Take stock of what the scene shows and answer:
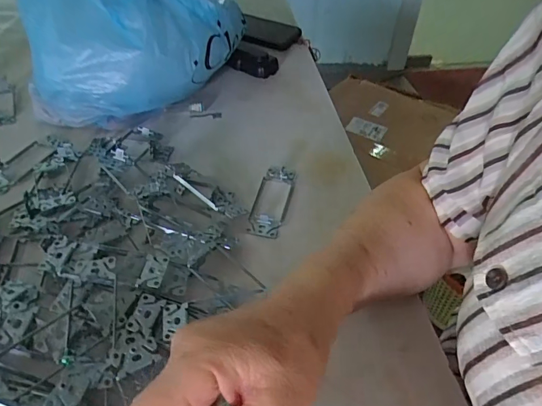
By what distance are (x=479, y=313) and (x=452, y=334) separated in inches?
8.05

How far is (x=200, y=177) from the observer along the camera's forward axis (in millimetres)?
485

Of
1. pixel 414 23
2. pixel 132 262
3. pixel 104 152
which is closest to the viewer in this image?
pixel 132 262

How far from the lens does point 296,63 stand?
71.3 centimetres

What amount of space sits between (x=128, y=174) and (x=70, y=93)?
135 mm

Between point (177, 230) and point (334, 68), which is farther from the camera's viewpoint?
point (334, 68)

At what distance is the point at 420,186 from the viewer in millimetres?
382

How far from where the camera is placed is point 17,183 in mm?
474

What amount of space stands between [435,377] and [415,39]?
208.8cm

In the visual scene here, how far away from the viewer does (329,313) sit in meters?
0.257

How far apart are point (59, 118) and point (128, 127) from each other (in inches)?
3.38

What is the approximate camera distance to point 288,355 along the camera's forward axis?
219 millimetres

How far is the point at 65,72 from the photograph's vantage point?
1.659 ft

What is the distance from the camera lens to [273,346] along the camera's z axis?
22.0 cm

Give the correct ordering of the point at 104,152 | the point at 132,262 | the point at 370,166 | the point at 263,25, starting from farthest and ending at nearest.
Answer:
the point at 370,166
the point at 263,25
the point at 104,152
the point at 132,262

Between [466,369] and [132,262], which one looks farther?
[132,262]

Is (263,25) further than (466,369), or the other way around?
(263,25)

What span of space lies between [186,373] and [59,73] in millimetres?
443

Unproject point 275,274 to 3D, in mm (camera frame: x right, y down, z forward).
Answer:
(5, 70, 410)

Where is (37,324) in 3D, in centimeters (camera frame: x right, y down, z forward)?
(-18.7, 9.7, 33.6)

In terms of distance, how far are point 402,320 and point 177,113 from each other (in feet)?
1.282

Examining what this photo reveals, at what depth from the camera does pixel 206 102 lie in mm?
591

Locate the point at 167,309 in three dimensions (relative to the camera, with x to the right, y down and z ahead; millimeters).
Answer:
(-86, 89, 349)
